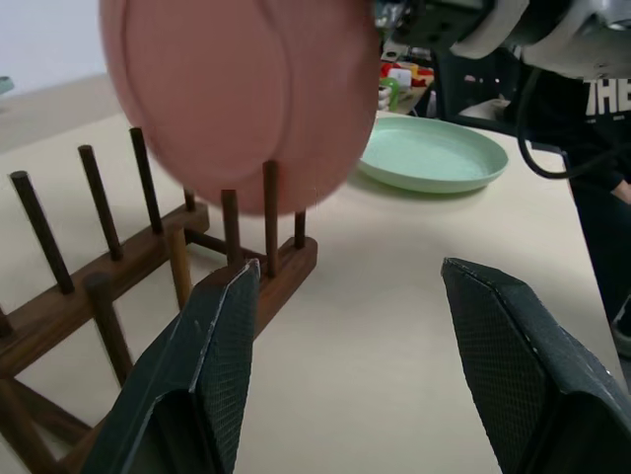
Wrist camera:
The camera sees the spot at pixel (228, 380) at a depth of 7.2 cm.
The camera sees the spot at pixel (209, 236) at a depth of 30.0 cm.
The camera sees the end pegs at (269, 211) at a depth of 23.2 cm.
